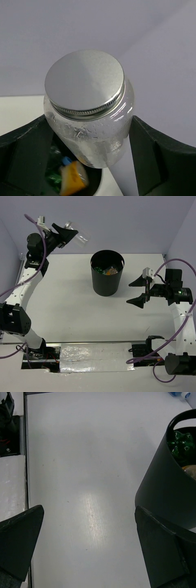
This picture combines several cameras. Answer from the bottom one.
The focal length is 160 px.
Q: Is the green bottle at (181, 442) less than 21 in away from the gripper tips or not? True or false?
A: True.
